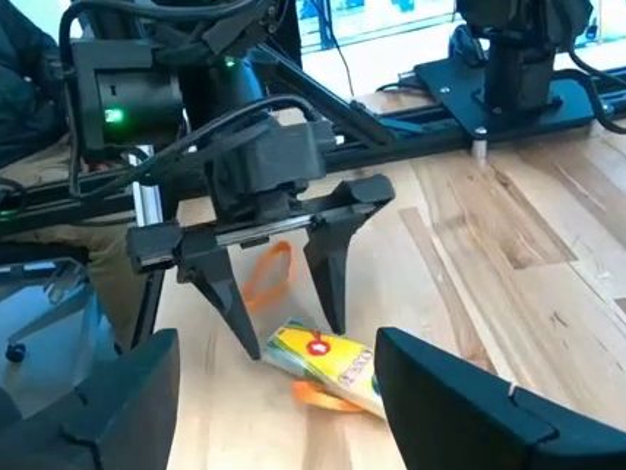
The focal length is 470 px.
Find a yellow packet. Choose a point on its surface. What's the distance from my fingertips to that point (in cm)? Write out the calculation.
Where the fingertips would meet: at (288, 342), depth ≈ 10.9 cm
Yellow packet: at (322, 357), depth ≈ 29.8 cm
Forward = object depth - fingertip depth = 29.8 - 10.9 = 18.9 cm
Right of the fingertips ≈ 4.0 cm
Down from the fingertips ≈ 4.2 cm
Distance = √(forward² + right² + down²) = √(18.9² + 4.0² + 4.2²) = 19.8 cm
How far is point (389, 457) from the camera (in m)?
0.256
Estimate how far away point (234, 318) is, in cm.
29.7
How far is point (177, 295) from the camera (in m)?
0.397
